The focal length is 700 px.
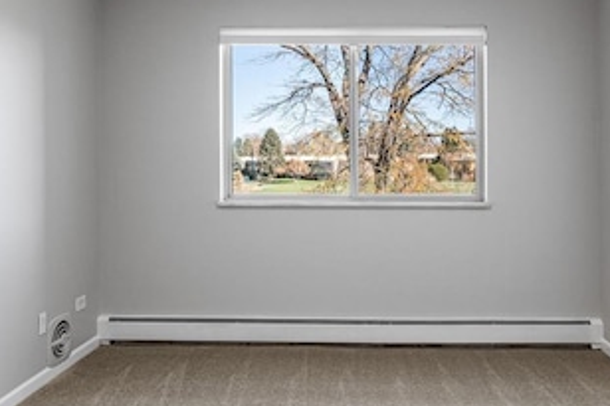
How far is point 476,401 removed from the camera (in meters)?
3.87

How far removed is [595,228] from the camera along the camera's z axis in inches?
193

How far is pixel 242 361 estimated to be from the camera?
468 cm

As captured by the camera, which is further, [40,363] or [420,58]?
[420,58]

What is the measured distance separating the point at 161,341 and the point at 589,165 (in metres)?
3.34

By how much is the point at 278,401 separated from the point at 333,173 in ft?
6.13

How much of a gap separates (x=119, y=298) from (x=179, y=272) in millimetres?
476

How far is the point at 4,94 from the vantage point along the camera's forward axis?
12.5 feet

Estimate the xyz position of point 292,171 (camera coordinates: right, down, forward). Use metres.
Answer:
(-0.09, -0.24, 5.22)

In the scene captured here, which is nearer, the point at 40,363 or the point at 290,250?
the point at 40,363

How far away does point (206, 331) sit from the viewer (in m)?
5.14

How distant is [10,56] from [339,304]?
2684 mm

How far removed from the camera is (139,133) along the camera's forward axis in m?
5.15

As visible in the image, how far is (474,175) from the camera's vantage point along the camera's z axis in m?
5.12

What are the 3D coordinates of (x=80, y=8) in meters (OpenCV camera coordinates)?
(-1.51, -1.32, 4.78)

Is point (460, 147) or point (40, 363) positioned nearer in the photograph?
point (40, 363)

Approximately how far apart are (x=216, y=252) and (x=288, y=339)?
2.67 feet

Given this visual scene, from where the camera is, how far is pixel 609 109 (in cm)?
464

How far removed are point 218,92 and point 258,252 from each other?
47.1 inches

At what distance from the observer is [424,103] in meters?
5.12

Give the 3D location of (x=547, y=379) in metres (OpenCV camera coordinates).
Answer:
(1.49, 1.07, 4.22)
